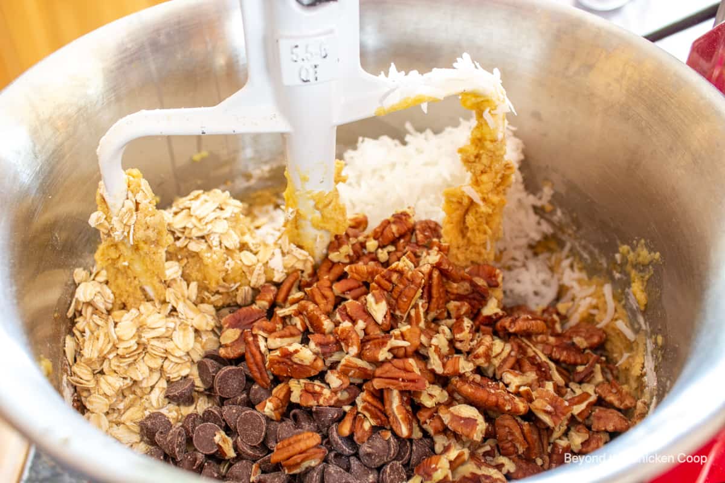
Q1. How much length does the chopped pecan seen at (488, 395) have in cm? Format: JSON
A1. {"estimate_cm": 3.0}

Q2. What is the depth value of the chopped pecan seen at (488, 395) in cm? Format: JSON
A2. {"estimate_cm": 30.8}

